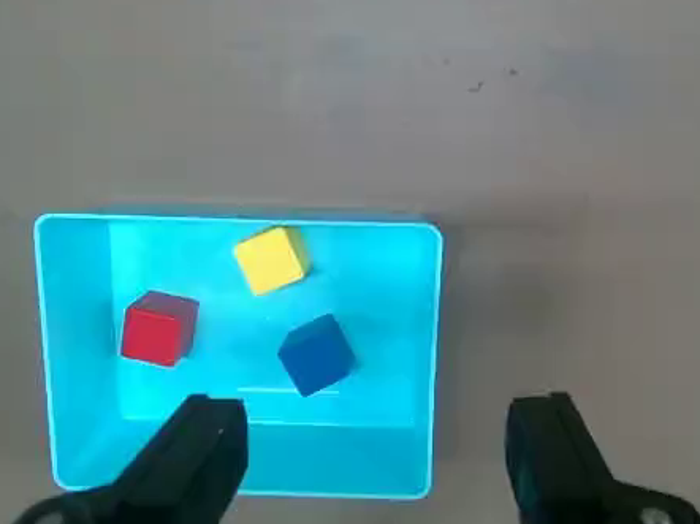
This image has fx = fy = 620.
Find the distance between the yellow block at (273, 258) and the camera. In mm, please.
529 mm
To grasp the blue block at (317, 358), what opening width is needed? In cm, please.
5.8 cm
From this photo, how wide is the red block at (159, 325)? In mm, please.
60 mm
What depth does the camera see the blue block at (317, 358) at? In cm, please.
54.6 cm
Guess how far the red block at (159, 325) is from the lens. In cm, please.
54.2 cm
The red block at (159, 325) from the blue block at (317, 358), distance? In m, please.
0.144 m
